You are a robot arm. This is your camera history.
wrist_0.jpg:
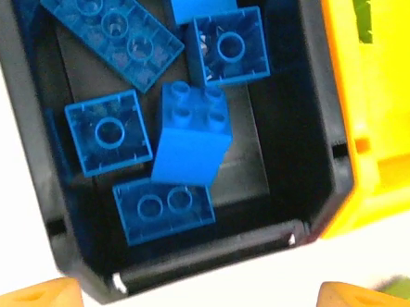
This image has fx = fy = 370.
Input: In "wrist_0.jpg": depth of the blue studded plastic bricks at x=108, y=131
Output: 166 mm
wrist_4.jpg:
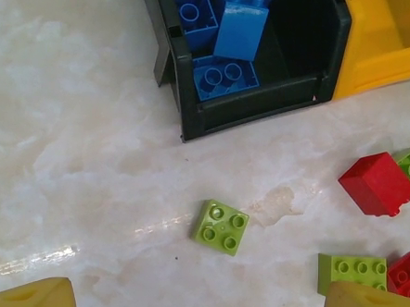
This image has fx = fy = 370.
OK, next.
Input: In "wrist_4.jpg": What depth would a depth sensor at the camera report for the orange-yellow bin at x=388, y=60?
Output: 283 mm
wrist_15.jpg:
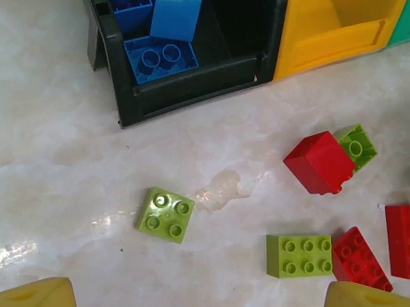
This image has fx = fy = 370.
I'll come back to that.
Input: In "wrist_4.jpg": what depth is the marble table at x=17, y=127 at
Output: 256 mm
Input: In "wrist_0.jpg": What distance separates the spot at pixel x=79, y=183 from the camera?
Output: 161 mm
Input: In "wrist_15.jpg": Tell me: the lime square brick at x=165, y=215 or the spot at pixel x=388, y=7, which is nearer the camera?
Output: The lime square brick at x=165, y=215
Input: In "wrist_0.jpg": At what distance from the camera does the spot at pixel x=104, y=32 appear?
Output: 178 mm
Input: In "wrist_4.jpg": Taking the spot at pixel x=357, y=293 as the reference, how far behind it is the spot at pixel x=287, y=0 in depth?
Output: 203 mm
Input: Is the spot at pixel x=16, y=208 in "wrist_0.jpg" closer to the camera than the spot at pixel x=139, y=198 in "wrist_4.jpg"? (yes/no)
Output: Yes
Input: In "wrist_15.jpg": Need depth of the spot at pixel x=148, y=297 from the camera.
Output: 256 mm
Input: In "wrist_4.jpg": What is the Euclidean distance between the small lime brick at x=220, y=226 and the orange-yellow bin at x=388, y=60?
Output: 181 mm
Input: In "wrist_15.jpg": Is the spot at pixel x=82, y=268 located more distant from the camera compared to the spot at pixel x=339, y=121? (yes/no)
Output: No
